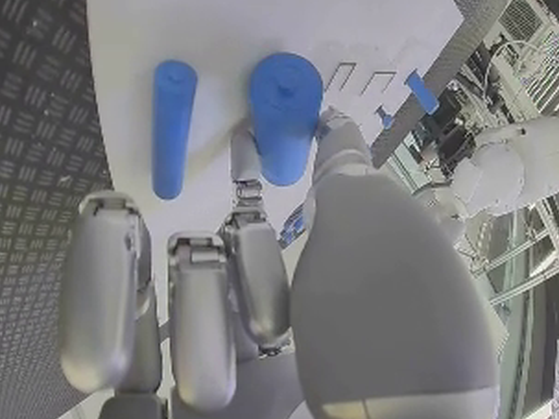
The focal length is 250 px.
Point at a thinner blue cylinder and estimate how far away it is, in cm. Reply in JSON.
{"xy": [172, 126], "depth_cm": 7.6}
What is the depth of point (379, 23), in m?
0.143
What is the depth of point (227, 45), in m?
0.087
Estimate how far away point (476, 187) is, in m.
0.338
